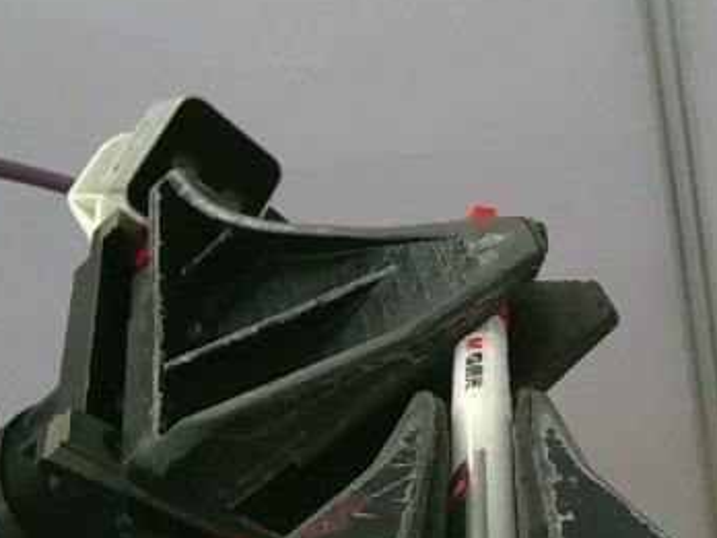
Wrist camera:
Measured from the camera, the spot at pixel x=390, y=510 is 3.7 in away.
Looking at the spot at pixel x=676, y=334 and the spot at pixel x=186, y=122, what sits nearer the lens is the spot at pixel x=186, y=122.
A string stretched from the spot at pixel x=676, y=334 to the spot at pixel x=186, y=122 would measure 28.9 in.
The estimated depth of the spot at pixel x=637, y=231 from the camera is 34.6 in.
The z-distance from the camera to the spot at pixel x=417, y=42 is 31.0 in.
In the real scene, the spot at pixel x=637, y=231 and the spot at pixel x=217, y=460 are separated by 30.5 in, point to point.
In camera coordinates, the spot at pixel x=604, y=427 has a depth of 33.7 in.
